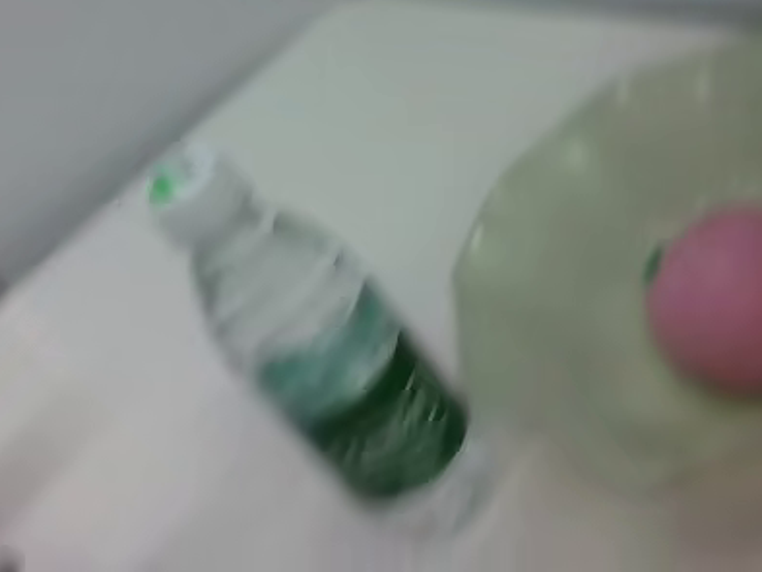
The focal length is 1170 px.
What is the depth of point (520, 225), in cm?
49.0
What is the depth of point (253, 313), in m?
0.394
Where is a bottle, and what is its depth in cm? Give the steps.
Position in the image: (301, 324)
Edge pixels: (255, 385), (379, 295)
Size in pixels = √((379 - 255)² + (385 - 295)²) = 153 px
Actual size ≈ 5.3 cm
Depth = focal length · actual size / size in pixels = 1170 · 5.3 / 153 = 40.5 cm
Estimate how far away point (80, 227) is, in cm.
82.6
